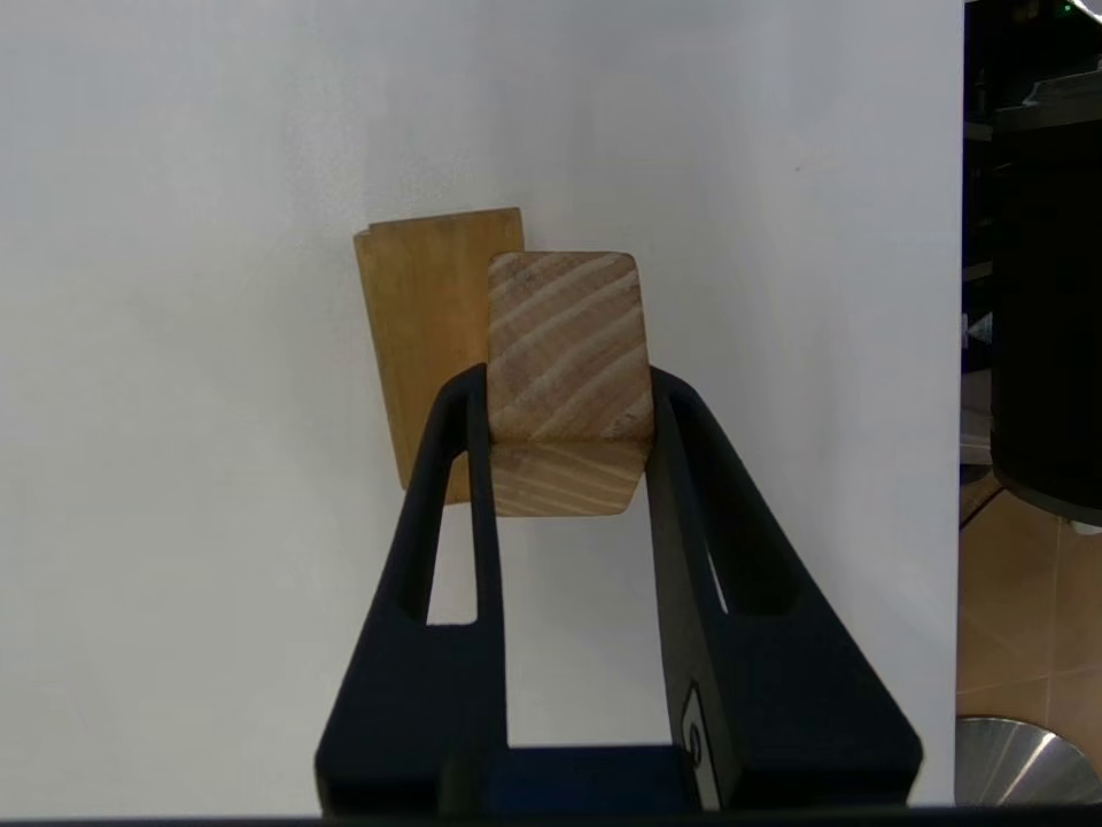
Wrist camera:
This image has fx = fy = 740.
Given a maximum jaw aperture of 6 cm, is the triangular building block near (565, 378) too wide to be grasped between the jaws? no
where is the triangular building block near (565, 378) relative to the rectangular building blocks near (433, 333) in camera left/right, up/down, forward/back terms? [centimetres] 3 cm to the right, 1 cm down, 4 cm back
